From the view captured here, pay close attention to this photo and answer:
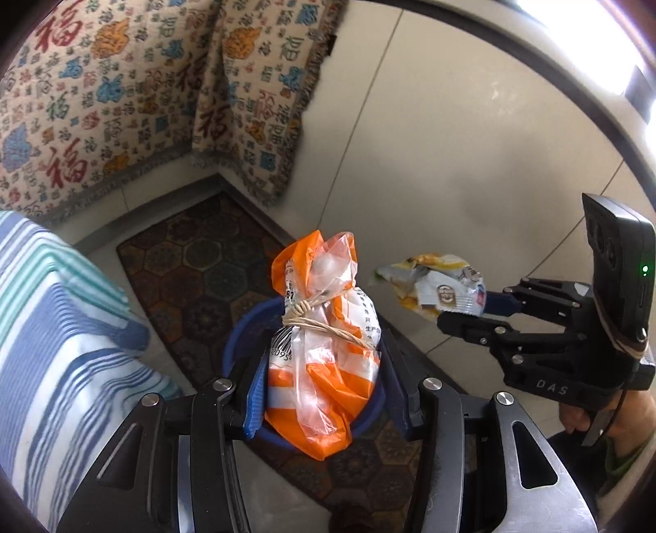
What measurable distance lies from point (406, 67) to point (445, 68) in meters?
0.067

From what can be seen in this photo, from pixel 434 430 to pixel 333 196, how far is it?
0.532 meters

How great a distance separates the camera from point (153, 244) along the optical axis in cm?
66.9

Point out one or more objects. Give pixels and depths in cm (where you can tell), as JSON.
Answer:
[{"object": "dark hexagon-patterned mat", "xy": [197, 262], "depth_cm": 68.7}, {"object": "wrapper", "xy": [434, 287], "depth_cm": 15.0}, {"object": "blue bin", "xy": [242, 328], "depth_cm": 35.8}, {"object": "tied orange-and-clear plastic bag", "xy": [324, 348]}]

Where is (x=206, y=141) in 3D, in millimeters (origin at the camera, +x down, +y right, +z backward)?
(-348, -320, -560)

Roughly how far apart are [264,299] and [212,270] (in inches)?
7.07

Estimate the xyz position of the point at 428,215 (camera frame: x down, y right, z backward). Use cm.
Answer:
(-10.2, 18.5, -42.3)

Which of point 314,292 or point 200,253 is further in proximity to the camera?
point 200,253

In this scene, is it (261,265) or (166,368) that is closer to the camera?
(166,368)

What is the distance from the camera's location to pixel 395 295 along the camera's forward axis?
0.574m

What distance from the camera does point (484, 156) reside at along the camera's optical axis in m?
0.304

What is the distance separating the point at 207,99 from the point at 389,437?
38.45 inches

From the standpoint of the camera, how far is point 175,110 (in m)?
0.481

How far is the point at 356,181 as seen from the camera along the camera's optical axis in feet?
1.594

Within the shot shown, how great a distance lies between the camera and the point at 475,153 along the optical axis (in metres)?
0.311

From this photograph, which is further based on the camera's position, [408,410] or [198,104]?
[198,104]

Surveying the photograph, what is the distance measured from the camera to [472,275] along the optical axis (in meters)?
0.157

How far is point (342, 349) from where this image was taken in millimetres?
95
